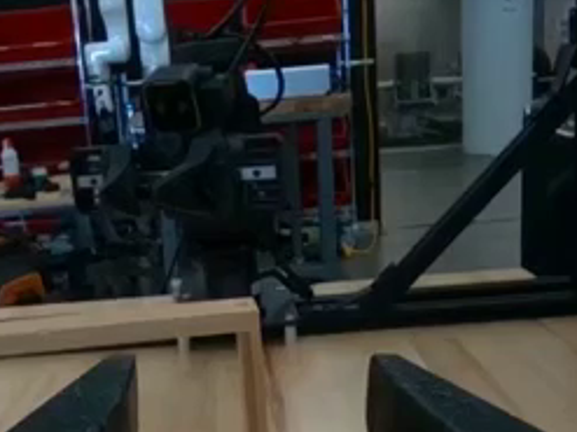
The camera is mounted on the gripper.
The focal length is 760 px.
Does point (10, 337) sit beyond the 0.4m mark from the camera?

No.

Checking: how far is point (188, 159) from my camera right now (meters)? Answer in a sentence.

The z-distance from the camera to point (188, 159) is 0.59m.

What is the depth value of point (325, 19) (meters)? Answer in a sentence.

Seen from the camera, point (325, 19) lies at a depth of 4.07m.

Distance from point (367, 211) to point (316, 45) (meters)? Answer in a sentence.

Taking depth into account, point (316, 45) and point (367, 211) are 0.90m apart.

